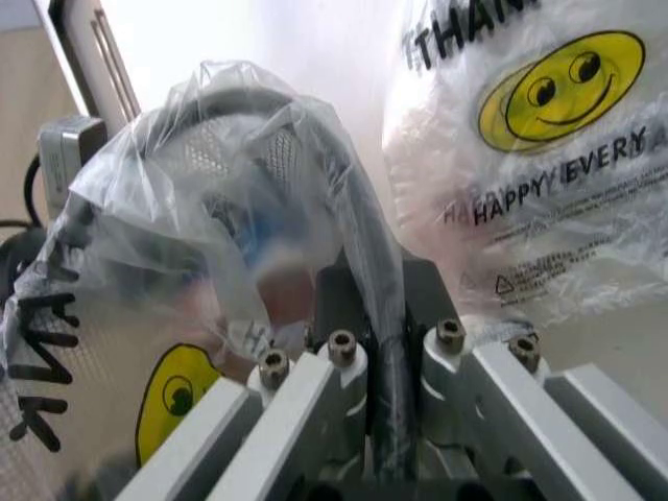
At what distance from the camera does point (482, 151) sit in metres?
0.339

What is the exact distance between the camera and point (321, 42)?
0.467 meters

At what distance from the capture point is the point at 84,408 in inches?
7.42

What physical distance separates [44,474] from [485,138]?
38.9cm

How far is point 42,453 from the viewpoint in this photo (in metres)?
0.181

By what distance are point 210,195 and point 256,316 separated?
0.178ft

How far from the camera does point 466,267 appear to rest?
0.369m

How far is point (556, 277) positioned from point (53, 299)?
1.314 feet

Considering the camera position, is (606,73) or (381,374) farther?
(606,73)

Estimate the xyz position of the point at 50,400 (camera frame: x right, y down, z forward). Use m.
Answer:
(-0.152, 0.060, 0.182)

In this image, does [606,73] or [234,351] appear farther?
[606,73]

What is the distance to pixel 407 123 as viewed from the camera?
0.377 metres

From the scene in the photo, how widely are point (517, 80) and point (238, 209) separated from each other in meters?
0.297

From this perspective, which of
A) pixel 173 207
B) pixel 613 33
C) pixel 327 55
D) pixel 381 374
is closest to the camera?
pixel 381 374

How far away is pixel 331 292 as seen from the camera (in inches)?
4.37

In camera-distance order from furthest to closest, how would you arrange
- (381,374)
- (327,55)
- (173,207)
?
(327,55) → (173,207) → (381,374)

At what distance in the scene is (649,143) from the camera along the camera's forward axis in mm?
288

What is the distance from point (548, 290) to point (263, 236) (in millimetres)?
305

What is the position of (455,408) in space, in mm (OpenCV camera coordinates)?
(33, 30, 88)

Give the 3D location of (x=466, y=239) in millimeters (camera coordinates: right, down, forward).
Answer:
(146, -12, 362)

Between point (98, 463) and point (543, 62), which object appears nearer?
point (98, 463)

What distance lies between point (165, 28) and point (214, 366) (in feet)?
2.106

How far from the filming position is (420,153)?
0.374m
